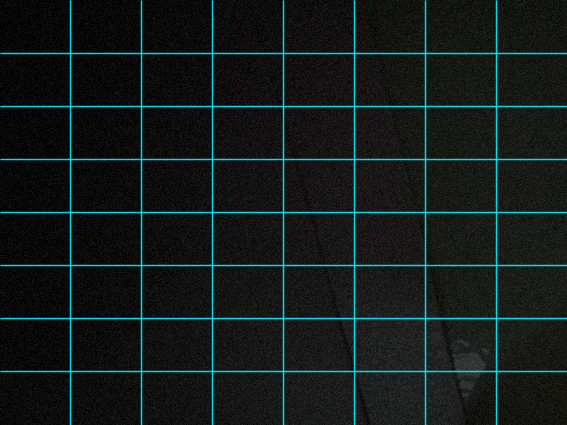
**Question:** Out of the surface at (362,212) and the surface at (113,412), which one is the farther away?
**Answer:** That's the surface at (113,412).

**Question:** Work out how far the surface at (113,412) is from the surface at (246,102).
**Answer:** Close to 0.053 metres.

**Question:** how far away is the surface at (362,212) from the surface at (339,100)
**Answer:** approx 0.013 metres

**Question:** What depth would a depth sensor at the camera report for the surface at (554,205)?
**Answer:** Roughly 0.079 metres.

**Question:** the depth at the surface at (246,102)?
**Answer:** The camera is 0.082 metres from the surface at (246,102).

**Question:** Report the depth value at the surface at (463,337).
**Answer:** Its depth is about 0.087 metres.

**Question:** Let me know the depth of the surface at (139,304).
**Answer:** Depth: 0.096 metres.

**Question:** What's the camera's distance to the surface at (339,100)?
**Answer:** Approximately 0.079 metres.

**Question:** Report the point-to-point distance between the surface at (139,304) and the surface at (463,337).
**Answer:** Around 0.041 metres, point to point.

